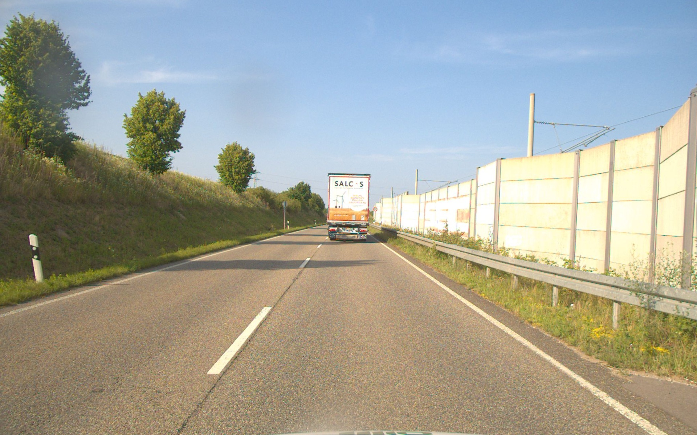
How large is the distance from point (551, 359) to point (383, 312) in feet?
11.3

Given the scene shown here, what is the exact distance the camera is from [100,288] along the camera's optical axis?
36.7 feet

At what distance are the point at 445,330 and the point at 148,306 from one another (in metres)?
4.73

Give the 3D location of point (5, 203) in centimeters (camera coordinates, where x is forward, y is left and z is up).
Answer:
(1838, 1092, 30)

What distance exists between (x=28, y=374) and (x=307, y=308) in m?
4.93

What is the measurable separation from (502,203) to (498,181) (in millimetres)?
1073

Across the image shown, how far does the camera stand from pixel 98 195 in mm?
25781

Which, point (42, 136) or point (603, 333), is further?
point (42, 136)

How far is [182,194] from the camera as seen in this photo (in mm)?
41663

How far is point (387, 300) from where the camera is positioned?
10.8 metres

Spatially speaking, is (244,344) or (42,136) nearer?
(244,344)

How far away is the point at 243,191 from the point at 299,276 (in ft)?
193

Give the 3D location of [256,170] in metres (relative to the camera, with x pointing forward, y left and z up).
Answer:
(74.47, 12.39, 5.27)

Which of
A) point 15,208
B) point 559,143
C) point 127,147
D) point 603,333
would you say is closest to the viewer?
point 603,333

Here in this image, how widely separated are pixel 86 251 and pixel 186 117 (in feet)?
82.7

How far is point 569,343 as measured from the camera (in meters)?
7.25

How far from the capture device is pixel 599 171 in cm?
2168

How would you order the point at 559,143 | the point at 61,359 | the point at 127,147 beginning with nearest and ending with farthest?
the point at 61,359
the point at 559,143
the point at 127,147

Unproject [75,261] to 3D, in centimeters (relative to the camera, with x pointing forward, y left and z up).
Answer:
(1719, 819, -132)

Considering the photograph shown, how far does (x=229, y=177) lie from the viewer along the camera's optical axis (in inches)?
2809

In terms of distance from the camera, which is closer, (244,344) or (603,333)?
(244,344)

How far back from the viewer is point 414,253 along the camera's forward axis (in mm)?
24223

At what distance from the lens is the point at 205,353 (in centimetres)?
629
